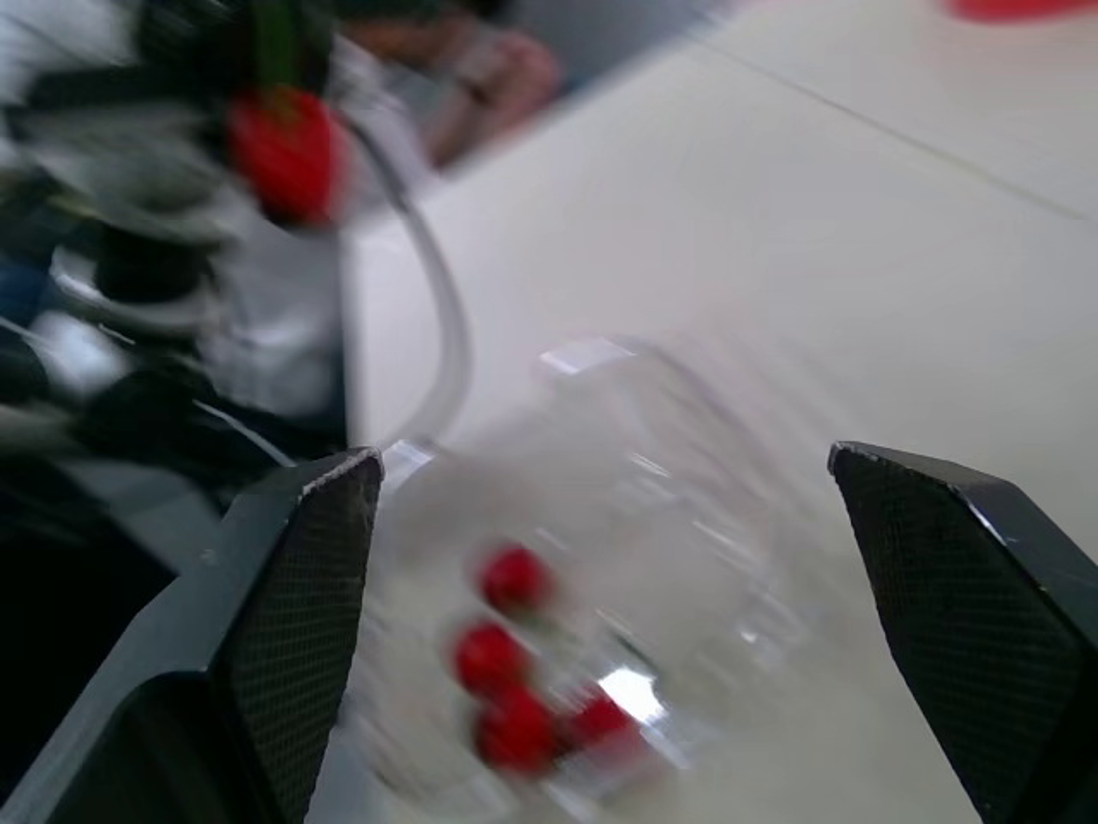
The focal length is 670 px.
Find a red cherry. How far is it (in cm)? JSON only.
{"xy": [489, 660], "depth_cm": 26.3}
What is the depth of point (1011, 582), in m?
0.064
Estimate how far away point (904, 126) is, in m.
0.399
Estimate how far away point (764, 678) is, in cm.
23.3
